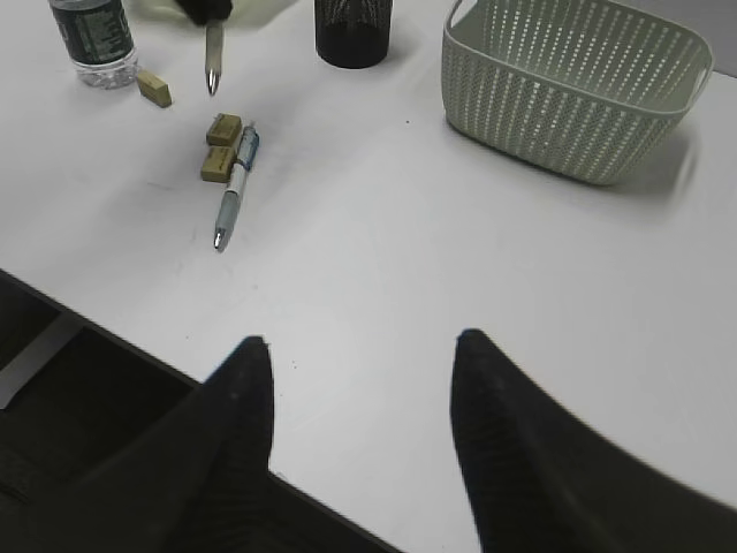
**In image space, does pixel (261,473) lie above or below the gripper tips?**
In the shot, pixel (261,473) is below the gripper tips.

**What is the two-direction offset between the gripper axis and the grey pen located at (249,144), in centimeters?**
To line the gripper up with the grey pen located at (249,144) in its own frame, it should move 9.4 cm to the left and 4.2 cm down.

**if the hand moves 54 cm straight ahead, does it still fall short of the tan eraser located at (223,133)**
No

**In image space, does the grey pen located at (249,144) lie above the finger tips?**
Yes.

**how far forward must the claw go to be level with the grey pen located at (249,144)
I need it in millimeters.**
It's 390 mm.

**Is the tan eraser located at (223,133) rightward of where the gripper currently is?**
No

